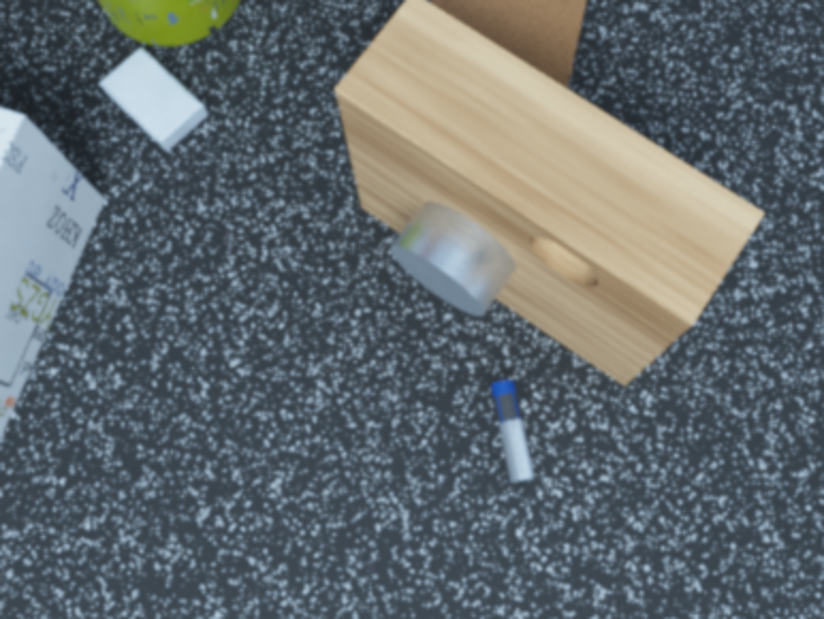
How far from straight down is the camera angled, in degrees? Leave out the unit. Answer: 13
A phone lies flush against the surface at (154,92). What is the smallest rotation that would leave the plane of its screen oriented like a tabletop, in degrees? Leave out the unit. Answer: 0
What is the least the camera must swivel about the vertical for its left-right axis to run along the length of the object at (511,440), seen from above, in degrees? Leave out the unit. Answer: 79
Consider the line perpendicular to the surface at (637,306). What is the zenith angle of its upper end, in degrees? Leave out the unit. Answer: 90
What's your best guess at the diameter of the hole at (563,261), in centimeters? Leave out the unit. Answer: 3
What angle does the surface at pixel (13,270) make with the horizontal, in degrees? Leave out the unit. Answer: 90
